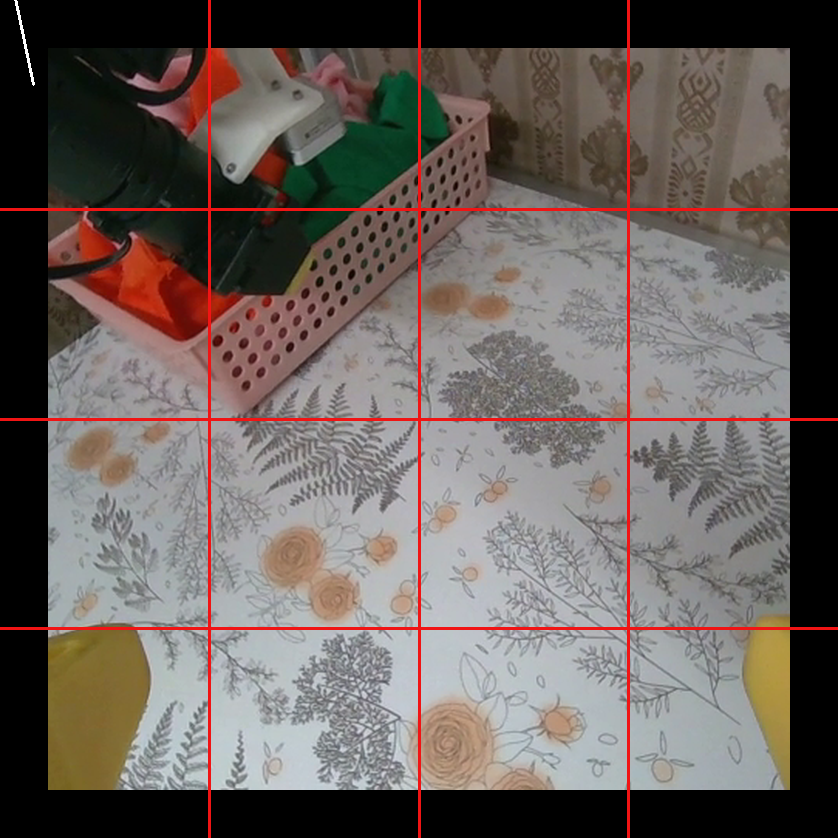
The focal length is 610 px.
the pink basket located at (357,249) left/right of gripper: Left.
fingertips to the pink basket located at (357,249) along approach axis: 41.3cm.
